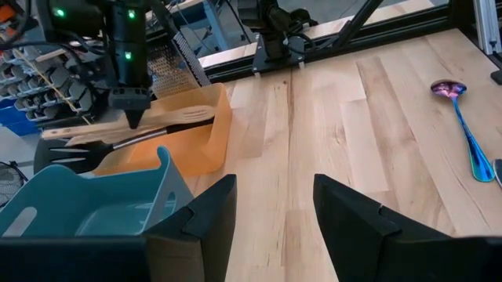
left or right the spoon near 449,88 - Right
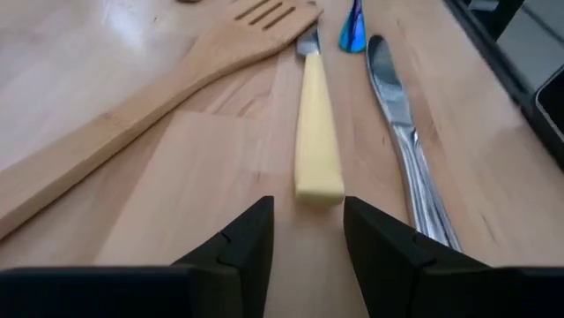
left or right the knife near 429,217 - Right
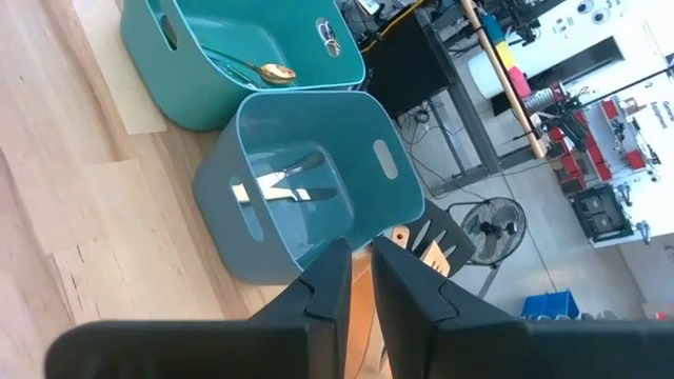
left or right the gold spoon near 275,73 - Left
